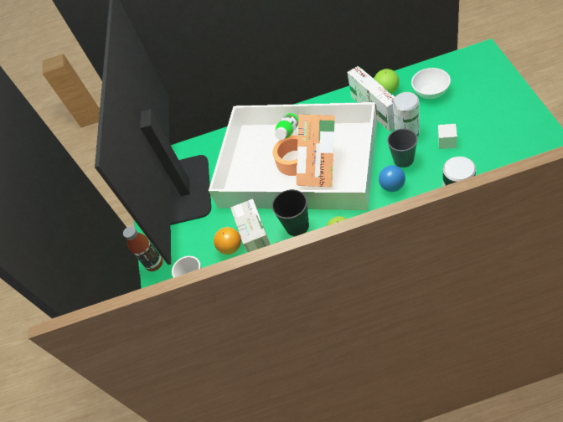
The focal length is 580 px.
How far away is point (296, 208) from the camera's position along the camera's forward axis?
143.5 cm

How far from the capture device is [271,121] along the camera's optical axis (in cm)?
165.6

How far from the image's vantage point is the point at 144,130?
53.71 inches

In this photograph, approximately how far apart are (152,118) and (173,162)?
0.454 ft

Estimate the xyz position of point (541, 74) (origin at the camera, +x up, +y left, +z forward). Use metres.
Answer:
(0.599, -1.137, 2.465)

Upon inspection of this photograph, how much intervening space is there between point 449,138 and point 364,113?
0.244 metres

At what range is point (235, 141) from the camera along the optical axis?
1.643 m

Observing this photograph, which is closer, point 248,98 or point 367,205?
point 367,205

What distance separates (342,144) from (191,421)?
0.795 m

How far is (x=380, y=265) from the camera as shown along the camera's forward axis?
3.137 feet

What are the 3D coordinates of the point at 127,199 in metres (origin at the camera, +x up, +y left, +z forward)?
(0.023, 0.308, 1.170)

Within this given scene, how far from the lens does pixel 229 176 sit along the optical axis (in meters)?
1.585

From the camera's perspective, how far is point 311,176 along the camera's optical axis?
1.455 m

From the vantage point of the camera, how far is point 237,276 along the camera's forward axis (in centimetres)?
87.6

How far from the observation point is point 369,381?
136.8cm

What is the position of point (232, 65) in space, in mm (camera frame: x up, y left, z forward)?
(465, 156, 1848)

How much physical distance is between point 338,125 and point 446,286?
2.201ft

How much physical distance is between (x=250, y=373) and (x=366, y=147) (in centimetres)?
69.0

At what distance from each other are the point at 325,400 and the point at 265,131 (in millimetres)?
752
